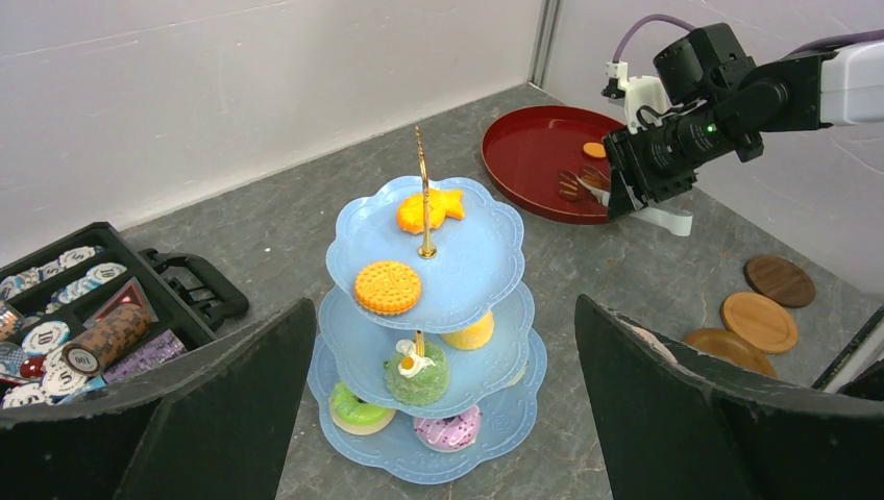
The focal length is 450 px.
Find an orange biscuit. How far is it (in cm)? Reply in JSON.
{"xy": [388, 280], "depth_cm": 32.6}
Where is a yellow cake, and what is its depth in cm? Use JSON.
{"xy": [470, 343], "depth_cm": 41.4}
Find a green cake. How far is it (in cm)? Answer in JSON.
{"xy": [415, 391], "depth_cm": 36.8}
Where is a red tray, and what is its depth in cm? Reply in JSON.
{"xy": [535, 140], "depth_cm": 81.6}
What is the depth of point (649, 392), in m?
0.094
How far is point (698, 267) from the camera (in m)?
0.634
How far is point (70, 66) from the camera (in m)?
0.514
